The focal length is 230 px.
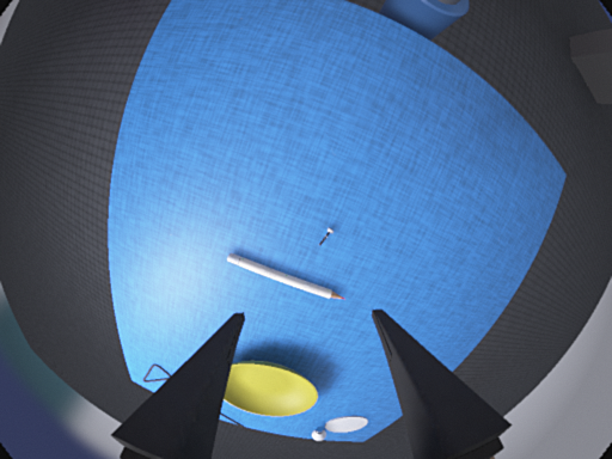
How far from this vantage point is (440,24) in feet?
0.548

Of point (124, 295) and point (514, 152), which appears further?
point (124, 295)

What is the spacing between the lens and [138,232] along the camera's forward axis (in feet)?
0.809

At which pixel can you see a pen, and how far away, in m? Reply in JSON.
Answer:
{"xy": [281, 276], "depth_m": 0.252}

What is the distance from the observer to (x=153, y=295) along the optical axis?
0.279m

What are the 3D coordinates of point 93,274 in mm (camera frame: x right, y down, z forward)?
(-1343, 284, 1011)

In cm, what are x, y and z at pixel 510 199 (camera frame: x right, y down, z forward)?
(27.9, -4.2, 22.7)

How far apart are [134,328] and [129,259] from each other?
0.150 metres

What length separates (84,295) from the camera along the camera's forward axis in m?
1.082

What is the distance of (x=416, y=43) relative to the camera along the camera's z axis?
173 millimetres

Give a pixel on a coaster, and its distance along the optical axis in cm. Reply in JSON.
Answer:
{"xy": [346, 423], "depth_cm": 38.8}

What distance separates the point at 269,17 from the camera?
0.168m

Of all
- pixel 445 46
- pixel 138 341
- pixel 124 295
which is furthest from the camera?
pixel 445 46

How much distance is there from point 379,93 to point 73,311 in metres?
2.400

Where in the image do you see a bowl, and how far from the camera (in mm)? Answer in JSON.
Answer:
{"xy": [269, 389], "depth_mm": 335}

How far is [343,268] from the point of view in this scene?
0.847 ft

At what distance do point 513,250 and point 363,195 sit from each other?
265mm

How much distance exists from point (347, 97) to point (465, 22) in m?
1.139

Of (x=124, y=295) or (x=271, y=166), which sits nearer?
(x=271, y=166)

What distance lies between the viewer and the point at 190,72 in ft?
0.613

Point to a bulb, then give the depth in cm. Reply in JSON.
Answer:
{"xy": [318, 434], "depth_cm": 37.4}
